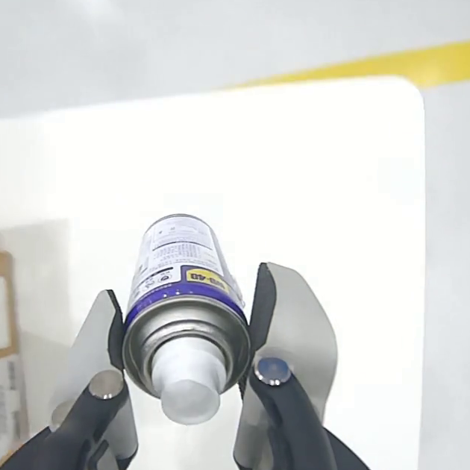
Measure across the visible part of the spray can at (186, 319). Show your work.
True span ≈ 3.5 cm
Endpoints: (126, 319), (245, 319)
Span in the image = 245 - 126 = 119 px
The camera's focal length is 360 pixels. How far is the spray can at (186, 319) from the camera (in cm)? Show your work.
Depth = focal length * true span / span in the image = 360 * 3.5 / 119 = 10.6 cm
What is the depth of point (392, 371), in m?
0.331
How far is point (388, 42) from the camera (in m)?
0.844
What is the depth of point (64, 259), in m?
0.379
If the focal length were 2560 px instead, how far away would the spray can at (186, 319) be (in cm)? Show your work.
Depth = focal length * true span / span in the image = 2560 * 3.5 / 119 = 75.3 cm
